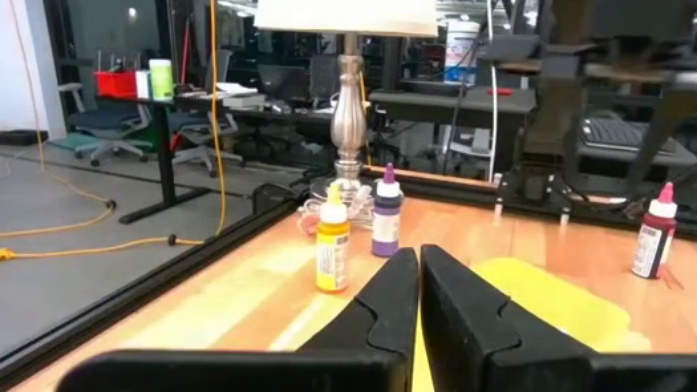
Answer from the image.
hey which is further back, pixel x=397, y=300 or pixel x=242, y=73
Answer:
Pixel x=242, y=73.
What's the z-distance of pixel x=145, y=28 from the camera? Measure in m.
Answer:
Approximately 3.10 m.
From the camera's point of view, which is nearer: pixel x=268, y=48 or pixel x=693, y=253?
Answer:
It looks like pixel x=693, y=253 is nearer.
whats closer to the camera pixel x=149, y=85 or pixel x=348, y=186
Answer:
Pretty sure it's pixel x=348, y=186.
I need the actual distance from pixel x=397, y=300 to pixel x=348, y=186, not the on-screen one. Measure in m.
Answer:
~0.62 m
